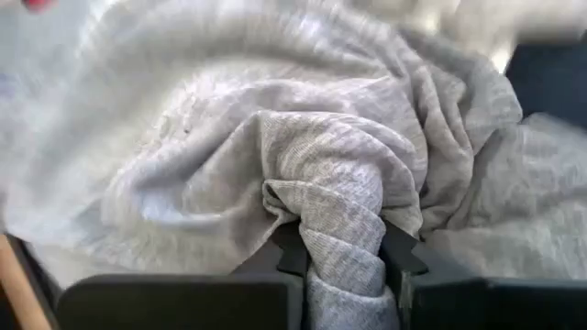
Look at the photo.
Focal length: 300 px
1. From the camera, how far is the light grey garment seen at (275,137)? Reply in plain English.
9.3 cm or so.
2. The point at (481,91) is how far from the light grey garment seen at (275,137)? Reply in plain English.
It's about 10.0 cm.
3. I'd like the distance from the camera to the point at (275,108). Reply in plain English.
11.2 cm.
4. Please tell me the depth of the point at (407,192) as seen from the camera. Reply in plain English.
Approximately 9.8 cm.
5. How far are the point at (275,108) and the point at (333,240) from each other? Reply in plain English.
The distance is about 6.0 cm.
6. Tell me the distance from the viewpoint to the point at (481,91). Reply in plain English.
Its depth is about 13.1 cm.
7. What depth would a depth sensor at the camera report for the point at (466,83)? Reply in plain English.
It's 13.5 cm away.
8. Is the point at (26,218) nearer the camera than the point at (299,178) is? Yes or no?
No
